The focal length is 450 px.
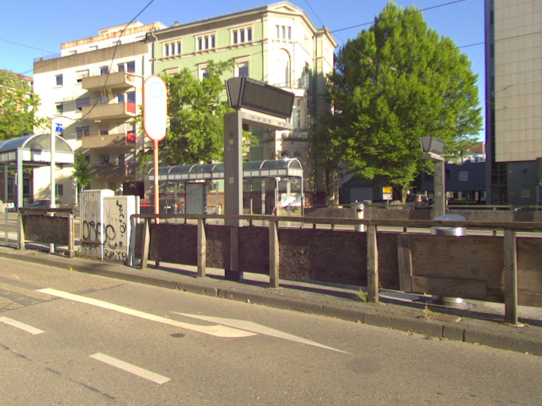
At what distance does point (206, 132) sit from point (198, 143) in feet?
2.93

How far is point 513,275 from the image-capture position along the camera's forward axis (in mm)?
5067

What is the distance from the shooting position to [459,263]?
5357 millimetres

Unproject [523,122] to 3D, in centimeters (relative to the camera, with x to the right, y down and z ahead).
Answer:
(1811, -571, 3576)

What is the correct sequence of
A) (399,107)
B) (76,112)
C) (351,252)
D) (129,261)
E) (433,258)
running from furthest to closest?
(76,112) → (399,107) → (129,261) → (351,252) → (433,258)

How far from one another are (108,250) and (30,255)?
2536 millimetres

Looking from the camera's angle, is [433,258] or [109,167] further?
[109,167]

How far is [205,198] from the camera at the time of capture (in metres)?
22.5

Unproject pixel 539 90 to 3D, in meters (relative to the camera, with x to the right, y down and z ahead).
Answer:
(18.91, -7.89, 35.19)

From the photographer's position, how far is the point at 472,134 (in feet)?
120

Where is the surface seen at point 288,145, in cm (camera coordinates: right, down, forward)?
(123, -432, 3499)

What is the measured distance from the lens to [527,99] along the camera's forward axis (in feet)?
117

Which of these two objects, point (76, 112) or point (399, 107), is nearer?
point (399, 107)

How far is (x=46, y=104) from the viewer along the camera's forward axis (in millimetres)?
43600

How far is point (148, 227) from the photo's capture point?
8088mm

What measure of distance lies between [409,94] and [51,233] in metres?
26.3

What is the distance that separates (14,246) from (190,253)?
6.96 metres

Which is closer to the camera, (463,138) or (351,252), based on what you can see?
(351,252)

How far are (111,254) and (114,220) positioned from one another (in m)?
0.68

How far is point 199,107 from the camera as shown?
3174 centimetres

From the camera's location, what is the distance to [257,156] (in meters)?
36.1

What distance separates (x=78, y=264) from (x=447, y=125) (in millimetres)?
26766

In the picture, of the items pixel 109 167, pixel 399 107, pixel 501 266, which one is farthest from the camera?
pixel 109 167
